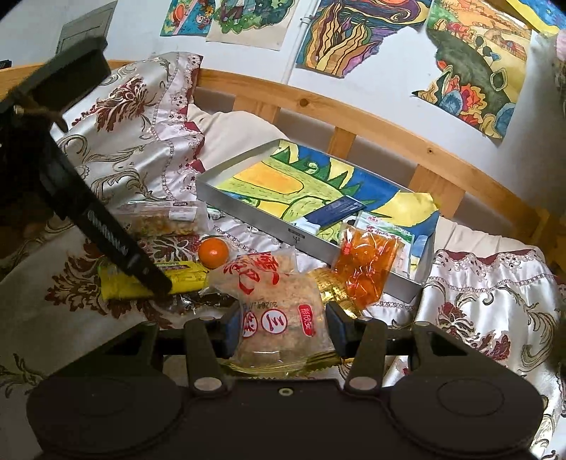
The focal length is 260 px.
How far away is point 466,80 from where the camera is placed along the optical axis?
394mm

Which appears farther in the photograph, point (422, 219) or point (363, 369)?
point (422, 219)

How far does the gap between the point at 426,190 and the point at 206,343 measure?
529mm

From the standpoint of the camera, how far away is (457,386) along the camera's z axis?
4.7 centimetres

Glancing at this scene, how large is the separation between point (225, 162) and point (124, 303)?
0.311 meters

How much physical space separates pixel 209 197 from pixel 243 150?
0.156 m

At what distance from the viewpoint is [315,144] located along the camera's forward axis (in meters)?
0.552

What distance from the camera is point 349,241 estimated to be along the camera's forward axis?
11.43 inches

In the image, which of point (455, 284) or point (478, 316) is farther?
point (455, 284)

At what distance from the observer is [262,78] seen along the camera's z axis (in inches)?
23.10

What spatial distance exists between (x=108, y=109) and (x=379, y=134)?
49.9cm

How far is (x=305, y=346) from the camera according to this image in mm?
128

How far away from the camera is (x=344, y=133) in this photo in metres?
0.509

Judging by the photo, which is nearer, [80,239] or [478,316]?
[80,239]

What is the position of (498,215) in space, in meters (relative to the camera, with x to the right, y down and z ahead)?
(0.458, -0.063, 0.430)

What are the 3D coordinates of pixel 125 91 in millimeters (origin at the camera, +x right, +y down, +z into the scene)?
(-281, -268, 340)

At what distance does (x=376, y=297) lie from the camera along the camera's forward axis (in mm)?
273
